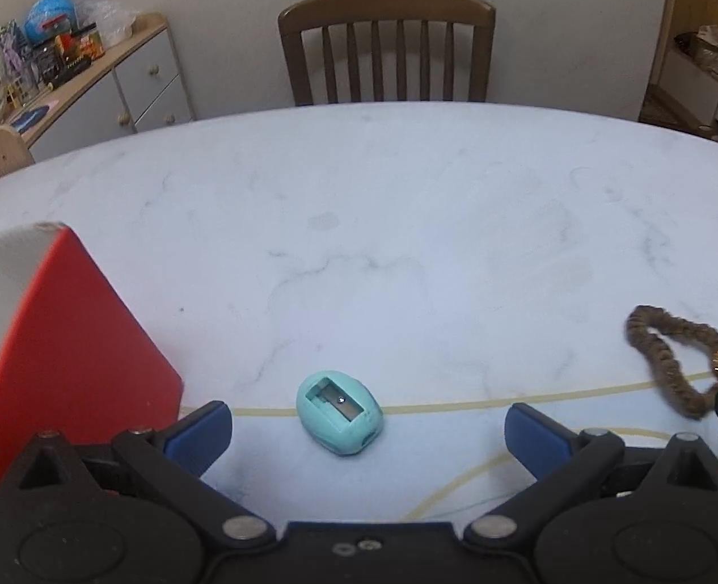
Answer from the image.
Q: What distance is the red box seen at column 68, row 351 from the camera at?
A: 114 millimeters
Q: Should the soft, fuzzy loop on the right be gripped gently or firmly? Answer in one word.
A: Gently
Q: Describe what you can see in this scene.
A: A small teal pencil sharpener sits on a white marble-patterned table, in front of a two-fingered gripper. A red object stands on the left and a fuzzy brown loop lies on the right. Behind the table are a wooden chair and a cluttered cabinet with drawers.
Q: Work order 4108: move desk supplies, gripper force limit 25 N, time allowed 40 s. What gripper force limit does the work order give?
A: 25 N
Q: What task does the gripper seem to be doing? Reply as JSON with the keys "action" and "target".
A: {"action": "pick up", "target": "pencil sharpener"}
Q: Okay, the marble table seen at column 408, row 215 versus the teal pencil sharpener seen at column 338, row 413: which one's closer to the camera?
A: the teal pencil sharpener
